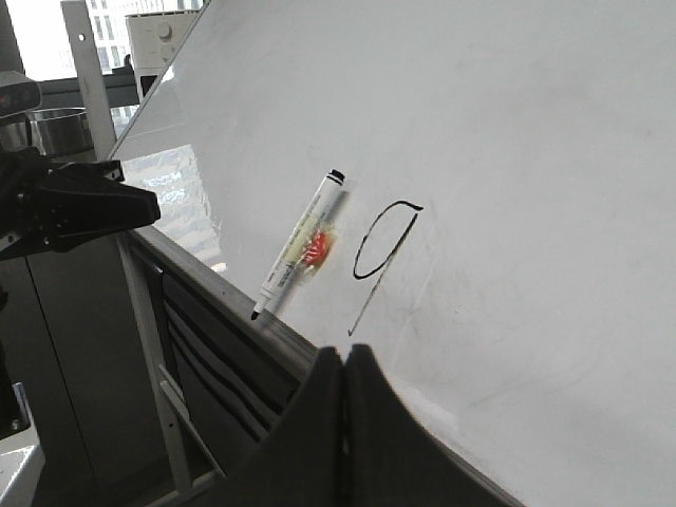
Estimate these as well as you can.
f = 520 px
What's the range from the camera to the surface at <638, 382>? roughly 238 mm
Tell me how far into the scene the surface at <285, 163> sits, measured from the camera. roughly 520 mm
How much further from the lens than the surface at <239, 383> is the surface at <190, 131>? roughly 123 mm
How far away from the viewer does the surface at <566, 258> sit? roughly 285 mm
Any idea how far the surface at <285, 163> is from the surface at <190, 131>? roughly 260 mm
